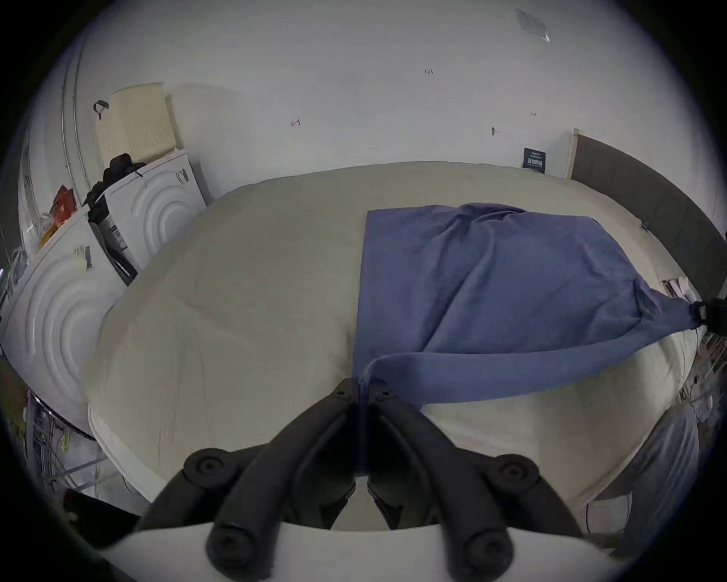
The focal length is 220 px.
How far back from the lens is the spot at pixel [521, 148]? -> Roughly 78.9cm.
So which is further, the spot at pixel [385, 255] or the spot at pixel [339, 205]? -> The spot at pixel [339, 205].
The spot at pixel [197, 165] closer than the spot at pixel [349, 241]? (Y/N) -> N.
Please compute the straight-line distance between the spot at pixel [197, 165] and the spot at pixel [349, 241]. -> Roughly 124.0cm.
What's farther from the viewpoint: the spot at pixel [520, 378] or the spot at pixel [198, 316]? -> The spot at pixel [198, 316].
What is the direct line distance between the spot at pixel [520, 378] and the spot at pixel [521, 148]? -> Roughly 130.5cm.
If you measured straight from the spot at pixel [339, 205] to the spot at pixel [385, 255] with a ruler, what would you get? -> Roughly 26.8cm.
